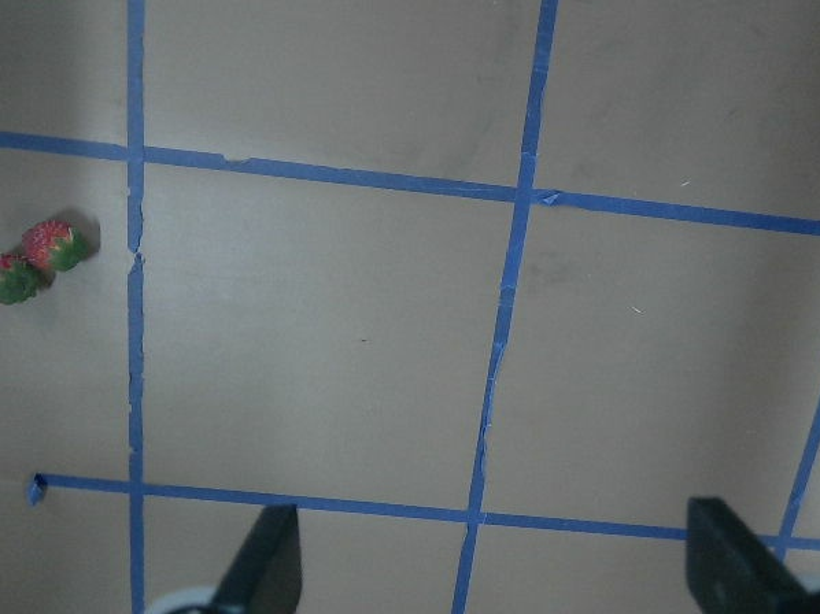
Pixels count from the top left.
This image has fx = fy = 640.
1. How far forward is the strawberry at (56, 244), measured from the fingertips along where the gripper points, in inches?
8.9 inches
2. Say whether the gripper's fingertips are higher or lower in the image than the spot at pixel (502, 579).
higher
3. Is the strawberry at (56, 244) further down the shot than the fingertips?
no
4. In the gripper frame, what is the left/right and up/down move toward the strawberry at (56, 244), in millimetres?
left: 244 millimetres, then up: 60 millimetres
